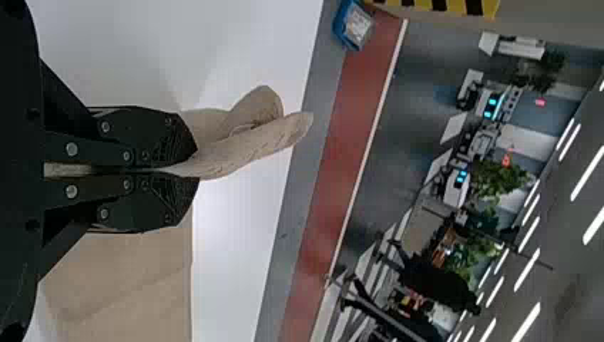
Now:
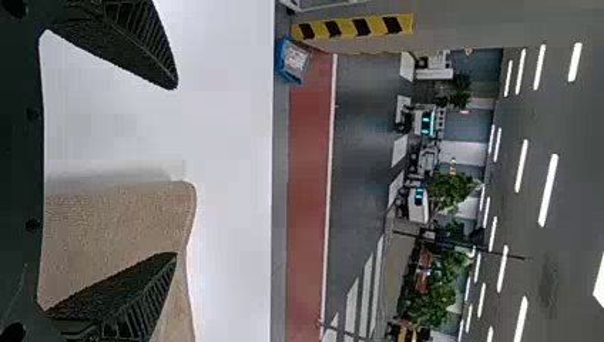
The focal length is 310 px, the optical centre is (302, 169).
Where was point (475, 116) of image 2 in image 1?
[554, 104]
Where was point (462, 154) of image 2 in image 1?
[524, 144]
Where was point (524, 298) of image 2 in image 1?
[539, 304]
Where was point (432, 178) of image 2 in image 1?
[481, 164]
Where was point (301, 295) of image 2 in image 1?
[315, 249]
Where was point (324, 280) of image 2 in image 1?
[340, 239]
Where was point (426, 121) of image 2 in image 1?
[492, 104]
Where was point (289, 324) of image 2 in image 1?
[299, 271]
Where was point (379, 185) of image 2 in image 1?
[422, 158]
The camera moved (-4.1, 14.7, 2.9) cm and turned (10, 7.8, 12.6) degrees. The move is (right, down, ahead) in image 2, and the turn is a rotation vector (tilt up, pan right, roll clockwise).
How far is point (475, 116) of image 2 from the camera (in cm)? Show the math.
Match in image 1: (554, 104)
Lens distortion: small
Without the rotation = (554, 104) rotated by (-10, -7.8, -12.6) degrees = (473, 119)
Parallax in y = 119 - 116 = 3 px, too small to triangulate
Depth ≈ 1258.8 cm
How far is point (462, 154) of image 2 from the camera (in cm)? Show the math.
Match in image 1: (524, 144)
Lens distortion: small
Without the rotation = (524, 144) rotated by (-10, -7.8, -12.6) degrees = (460, 158)
Parallax in y = 158 - 154 = 4 px, too small to triangulate
Depth ≈ 1291.9 cm
